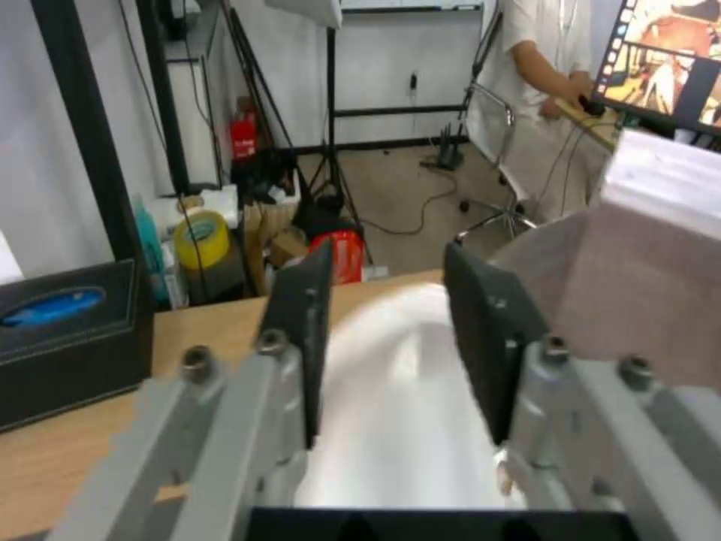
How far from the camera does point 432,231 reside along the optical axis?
235.1 cm

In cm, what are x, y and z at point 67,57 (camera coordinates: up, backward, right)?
(24.1, -53.7, -43.7)

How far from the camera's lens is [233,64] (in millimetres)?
2416

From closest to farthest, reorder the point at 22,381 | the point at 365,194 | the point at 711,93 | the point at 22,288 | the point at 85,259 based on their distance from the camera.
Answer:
the point at 22,381 < the point at 22,288 < the point at 85,259 < the point at 711,93 < the point at 365,194

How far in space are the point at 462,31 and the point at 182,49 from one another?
2.155 metres

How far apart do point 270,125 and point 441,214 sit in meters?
1.348

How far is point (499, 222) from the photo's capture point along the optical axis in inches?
95.45

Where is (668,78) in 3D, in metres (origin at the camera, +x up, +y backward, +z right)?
(0.396, -0.978, 0.840)

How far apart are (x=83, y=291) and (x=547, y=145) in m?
1.676

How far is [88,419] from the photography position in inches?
19.43

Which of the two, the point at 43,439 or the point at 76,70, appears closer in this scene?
the point at 43,439

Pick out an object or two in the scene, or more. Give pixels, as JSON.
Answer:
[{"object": "white bowl", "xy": [405, 421]}]

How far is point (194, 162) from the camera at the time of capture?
5.377ft

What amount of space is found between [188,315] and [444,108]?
287.2 cm

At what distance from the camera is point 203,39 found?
170.0 cm

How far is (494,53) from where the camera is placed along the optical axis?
6.038 ft

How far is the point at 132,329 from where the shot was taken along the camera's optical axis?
18.88 inches

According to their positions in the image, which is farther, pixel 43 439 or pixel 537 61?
pixel 537 61
